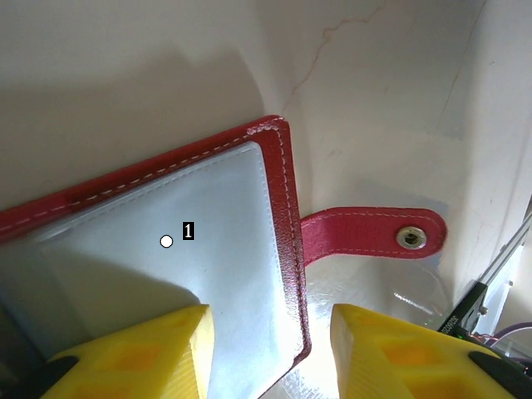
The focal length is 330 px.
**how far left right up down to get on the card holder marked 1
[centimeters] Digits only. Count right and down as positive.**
-2.6, -2.8

